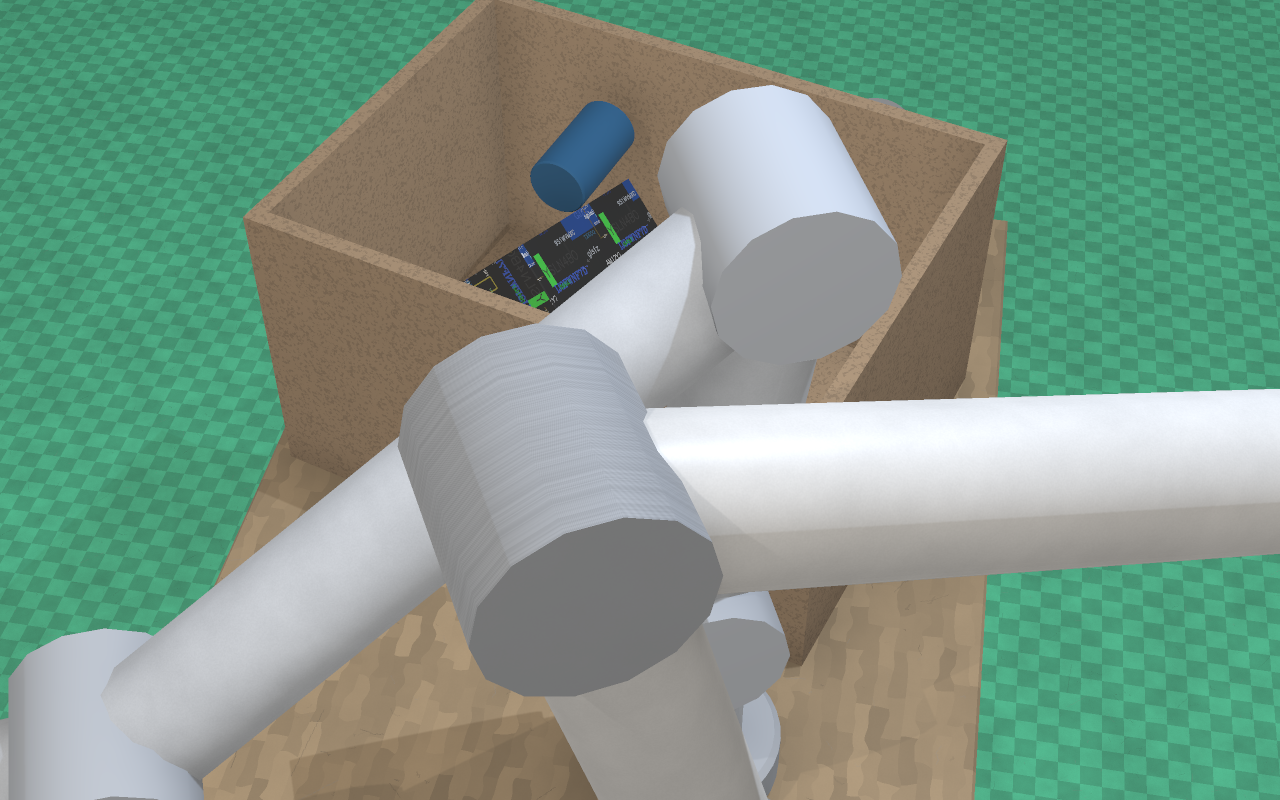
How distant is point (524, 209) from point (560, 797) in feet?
1.736

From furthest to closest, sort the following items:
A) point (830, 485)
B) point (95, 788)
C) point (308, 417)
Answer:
point (308, 417) → point (95, 788) → point (830, 485)

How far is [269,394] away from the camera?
7.727 ft

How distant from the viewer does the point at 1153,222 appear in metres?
2.604

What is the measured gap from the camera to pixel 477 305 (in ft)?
3.535

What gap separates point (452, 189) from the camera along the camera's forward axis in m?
1.349

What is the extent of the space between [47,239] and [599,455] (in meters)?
2.179

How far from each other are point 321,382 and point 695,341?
47.9 centimetres

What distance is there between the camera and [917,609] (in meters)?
1.189

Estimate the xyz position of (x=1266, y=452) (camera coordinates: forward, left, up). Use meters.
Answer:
(0.695, -0.242, -0.020)

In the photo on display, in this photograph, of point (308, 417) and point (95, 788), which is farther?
point (308, 417)

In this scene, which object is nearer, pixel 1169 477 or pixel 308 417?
pixel 1169 477

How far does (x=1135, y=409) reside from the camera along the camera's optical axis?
2.259 feet

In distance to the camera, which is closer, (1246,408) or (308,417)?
(1246,408)

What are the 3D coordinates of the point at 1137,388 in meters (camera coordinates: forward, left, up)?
(2.362, -0.654, 0.015)

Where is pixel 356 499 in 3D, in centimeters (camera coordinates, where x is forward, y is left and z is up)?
(80.6, 12.7, -4.5)

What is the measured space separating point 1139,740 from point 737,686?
112.8cm

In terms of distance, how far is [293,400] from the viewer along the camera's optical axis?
4.068 feet

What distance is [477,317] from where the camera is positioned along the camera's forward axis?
1085 mm

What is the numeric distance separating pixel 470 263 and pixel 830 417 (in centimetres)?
81.0

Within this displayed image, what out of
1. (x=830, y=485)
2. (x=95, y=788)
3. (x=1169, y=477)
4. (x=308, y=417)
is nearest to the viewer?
(x=830, y=485)

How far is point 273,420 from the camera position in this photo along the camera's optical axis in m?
2.322

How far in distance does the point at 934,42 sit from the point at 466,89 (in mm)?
1759
